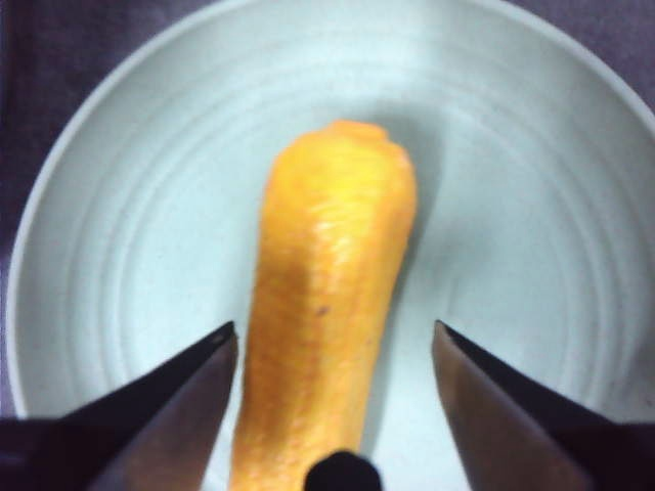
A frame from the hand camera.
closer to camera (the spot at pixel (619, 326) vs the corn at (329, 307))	the corn at (329, 307)
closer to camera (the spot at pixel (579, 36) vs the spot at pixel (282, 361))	the spot at pixel (282, 361)
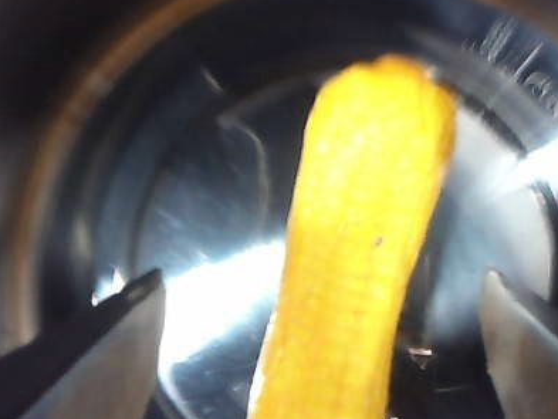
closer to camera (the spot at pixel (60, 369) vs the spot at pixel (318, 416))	the spot at pixel (60, 369)
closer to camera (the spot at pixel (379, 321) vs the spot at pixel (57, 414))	the spot at pixel (57, 414)
